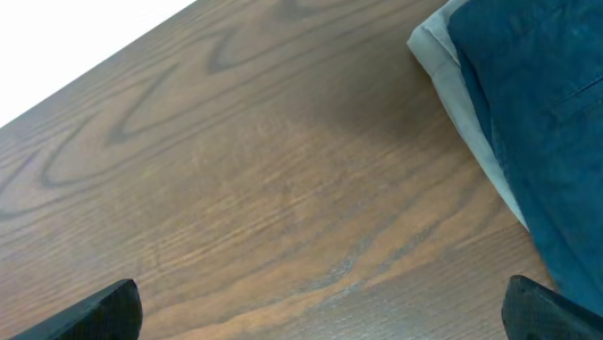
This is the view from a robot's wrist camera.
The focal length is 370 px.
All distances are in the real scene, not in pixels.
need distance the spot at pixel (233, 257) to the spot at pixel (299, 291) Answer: Around 67 millimeters.
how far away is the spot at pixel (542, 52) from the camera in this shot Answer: It's 233 millimeters away.
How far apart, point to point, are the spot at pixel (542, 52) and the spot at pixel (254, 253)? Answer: 260 millimeters
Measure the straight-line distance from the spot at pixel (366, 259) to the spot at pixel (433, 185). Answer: 76 millimeters
